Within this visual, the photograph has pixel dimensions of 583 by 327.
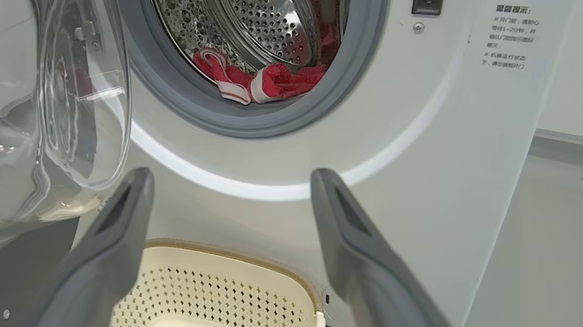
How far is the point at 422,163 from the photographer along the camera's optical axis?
1.285ft

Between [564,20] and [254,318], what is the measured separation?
0.465m

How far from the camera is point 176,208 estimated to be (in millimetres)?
554

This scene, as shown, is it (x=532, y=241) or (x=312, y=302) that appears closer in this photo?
(x=312, y=302)

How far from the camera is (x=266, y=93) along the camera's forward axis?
1.617 feet

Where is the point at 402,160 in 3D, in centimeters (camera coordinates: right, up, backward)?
(9.9, 0.3, -39.6)

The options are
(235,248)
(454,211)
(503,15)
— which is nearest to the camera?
(503,15)

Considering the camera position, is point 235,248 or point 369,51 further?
point 235,248

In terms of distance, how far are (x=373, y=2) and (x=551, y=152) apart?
81.9 centimetres

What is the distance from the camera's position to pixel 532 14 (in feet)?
1.001

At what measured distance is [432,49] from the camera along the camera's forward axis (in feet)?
1.157

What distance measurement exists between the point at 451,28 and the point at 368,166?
5.64 inches

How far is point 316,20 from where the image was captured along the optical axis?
727 mm

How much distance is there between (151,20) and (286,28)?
30.6 cm

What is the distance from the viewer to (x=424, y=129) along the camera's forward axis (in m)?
0.374

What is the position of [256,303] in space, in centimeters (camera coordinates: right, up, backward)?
(-4.8, -19.1, -55.0)

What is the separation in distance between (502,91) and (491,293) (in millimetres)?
441

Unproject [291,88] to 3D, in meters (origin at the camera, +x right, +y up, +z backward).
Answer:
(-0.002, 0.092, -0.503)

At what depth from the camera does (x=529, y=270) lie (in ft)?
2.330

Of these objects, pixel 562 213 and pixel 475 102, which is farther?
pixel 562 213

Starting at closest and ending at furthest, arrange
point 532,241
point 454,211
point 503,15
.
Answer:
1. point 503,15
2. point 454,211
3. point 532,241

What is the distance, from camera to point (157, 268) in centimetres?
54.4

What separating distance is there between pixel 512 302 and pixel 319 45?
0.506m
